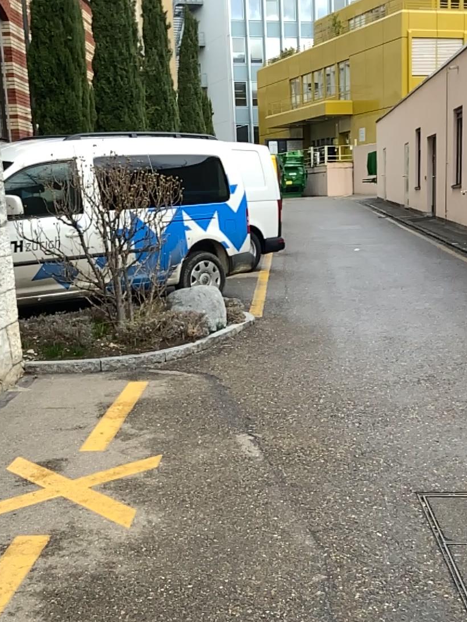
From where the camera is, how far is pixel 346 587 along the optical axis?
10.9 feet

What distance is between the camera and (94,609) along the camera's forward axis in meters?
3.17

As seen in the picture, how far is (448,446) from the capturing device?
4.90m

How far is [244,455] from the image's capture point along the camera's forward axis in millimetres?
4891

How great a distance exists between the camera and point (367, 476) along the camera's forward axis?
14.7ft

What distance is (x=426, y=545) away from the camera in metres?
3.69

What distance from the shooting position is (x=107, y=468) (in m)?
4.70
